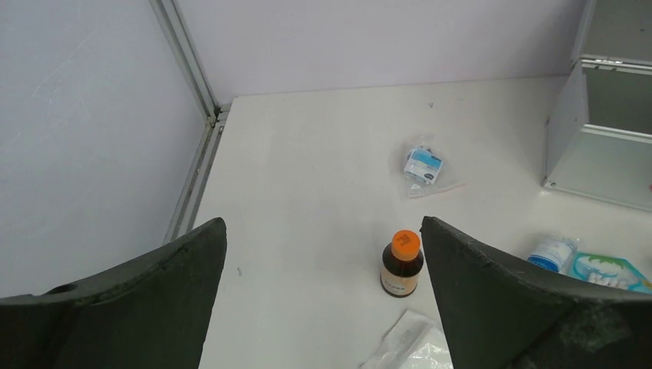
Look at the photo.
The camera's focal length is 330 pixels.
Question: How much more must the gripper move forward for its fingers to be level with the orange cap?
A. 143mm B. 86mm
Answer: B

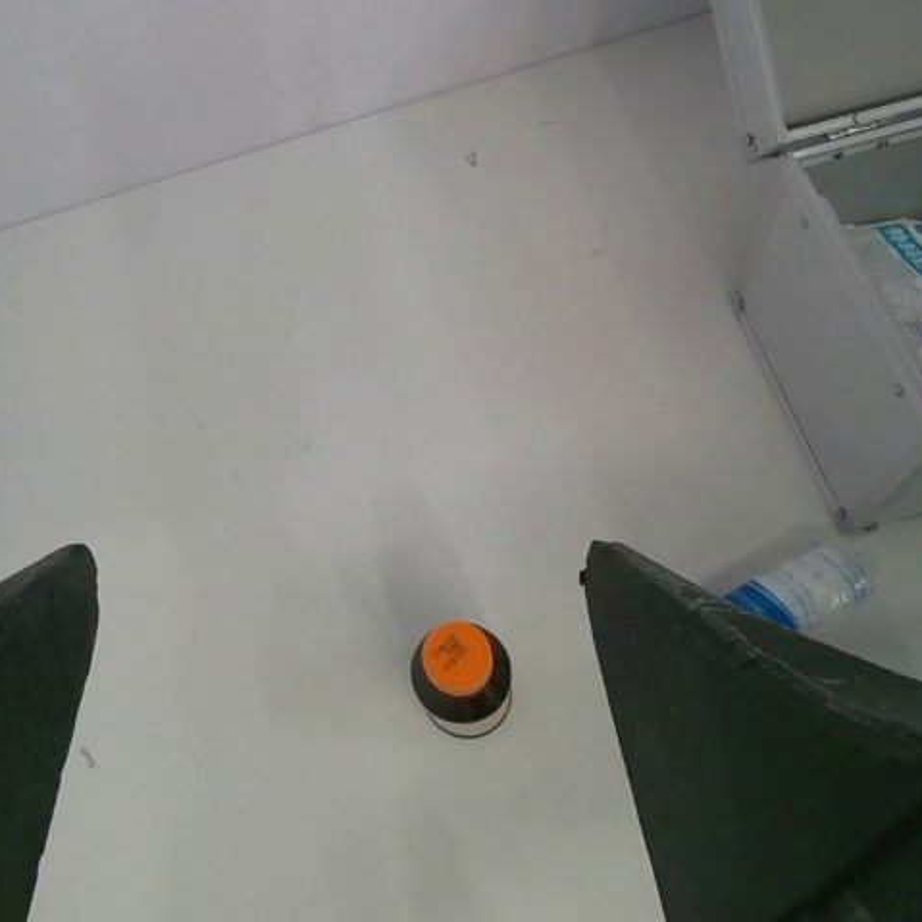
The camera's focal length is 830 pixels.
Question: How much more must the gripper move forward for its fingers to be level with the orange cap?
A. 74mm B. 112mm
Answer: A

